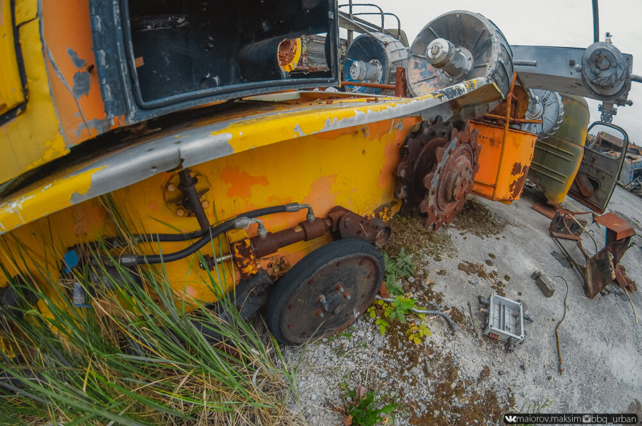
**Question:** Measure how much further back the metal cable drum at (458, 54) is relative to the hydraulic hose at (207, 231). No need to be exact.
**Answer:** Approximately 3 feet

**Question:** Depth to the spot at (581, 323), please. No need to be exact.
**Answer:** Approximately 8 feet

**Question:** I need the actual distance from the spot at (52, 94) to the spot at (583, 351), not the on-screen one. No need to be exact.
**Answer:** Approximately 9 feet

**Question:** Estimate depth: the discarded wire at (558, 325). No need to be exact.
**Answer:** Approximately 8 feet

